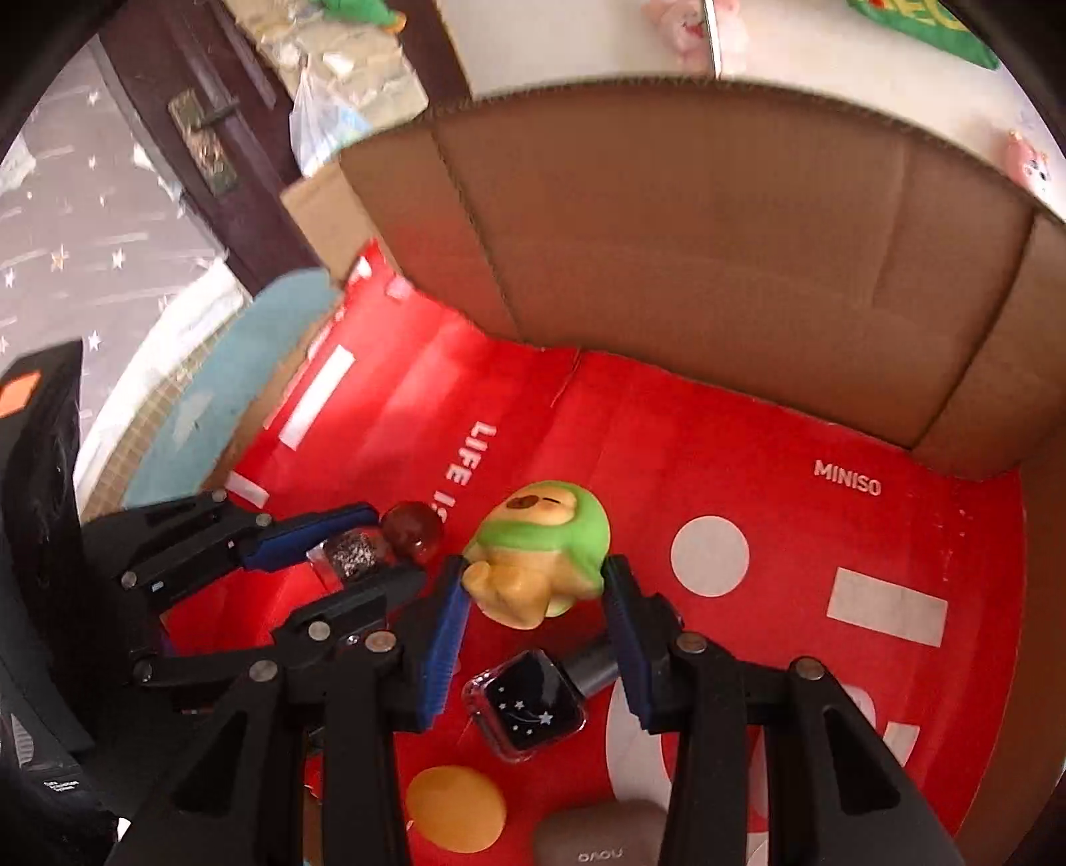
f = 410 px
If a banner gradually covered the image from the bottom up, which of the green-hooded toy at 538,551 or the black star-patterned polish bottle at 527,701 would be hidden first?
1: the black star-patterned polish bottle
2: the green-hooded toy
Answer: 1
Compared with the green-hooded toy, does the black star-patterned polish bottle at 527,701 have more room between it and the photo's bottom edge?
1: yes
2: no
Answer: 2
